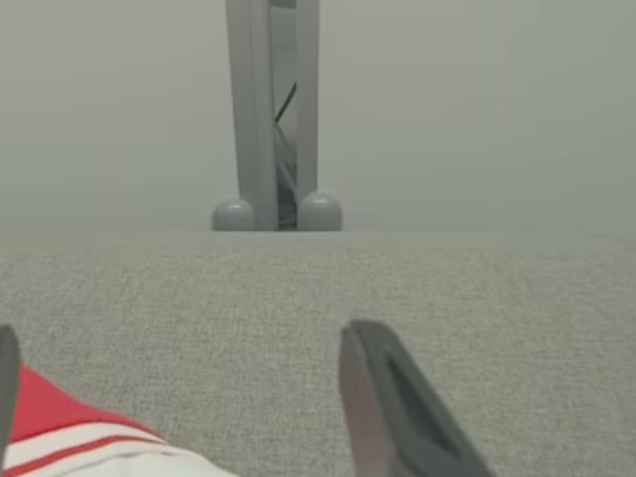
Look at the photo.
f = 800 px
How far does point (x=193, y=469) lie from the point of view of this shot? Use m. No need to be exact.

~0.19 meters.

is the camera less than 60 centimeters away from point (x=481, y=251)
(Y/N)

Y.

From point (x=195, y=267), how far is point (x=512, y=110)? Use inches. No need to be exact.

~15 inches.

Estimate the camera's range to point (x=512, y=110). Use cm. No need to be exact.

~68 centimeters.

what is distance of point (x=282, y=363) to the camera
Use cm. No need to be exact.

~31 centimeters.

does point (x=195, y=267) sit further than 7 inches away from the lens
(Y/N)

Y.

